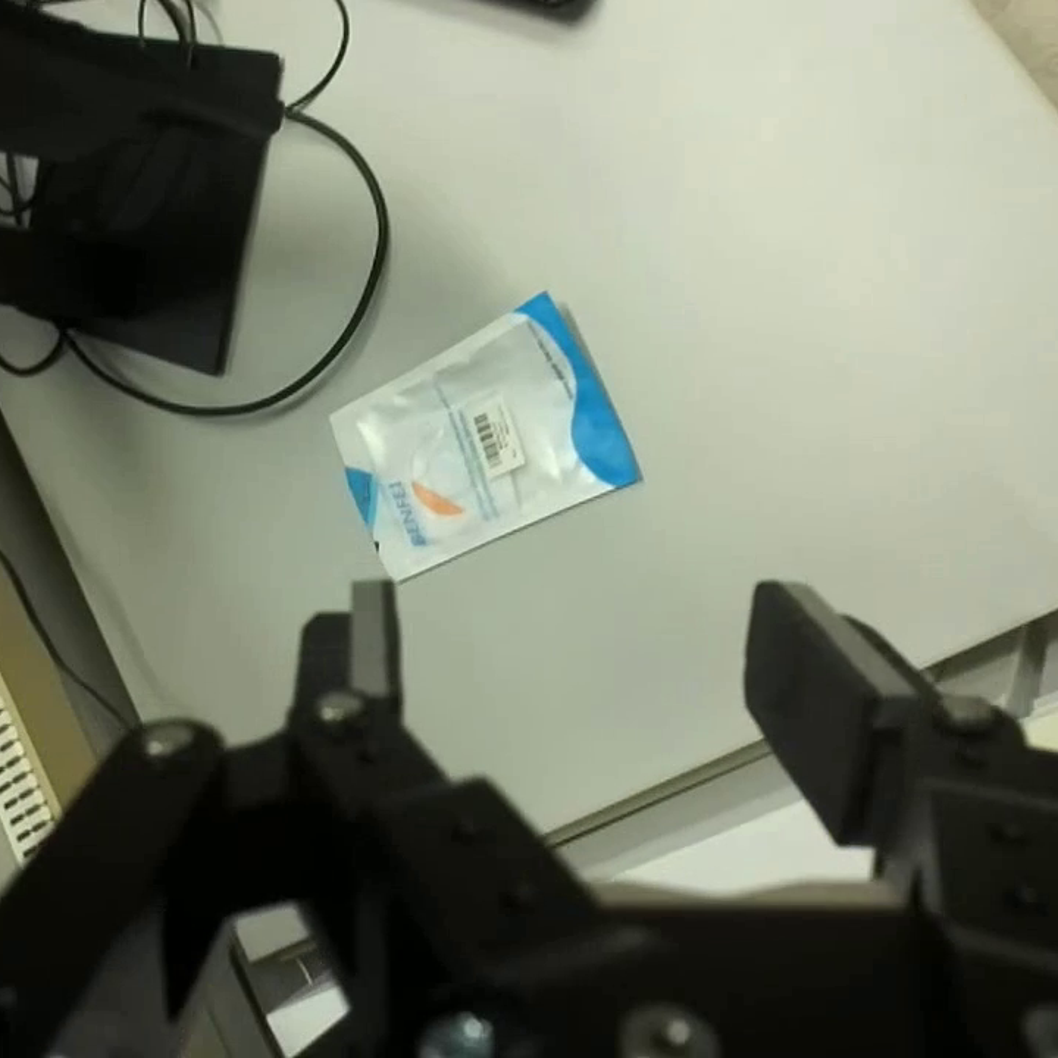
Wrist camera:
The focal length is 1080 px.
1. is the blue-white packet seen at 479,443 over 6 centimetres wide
yes
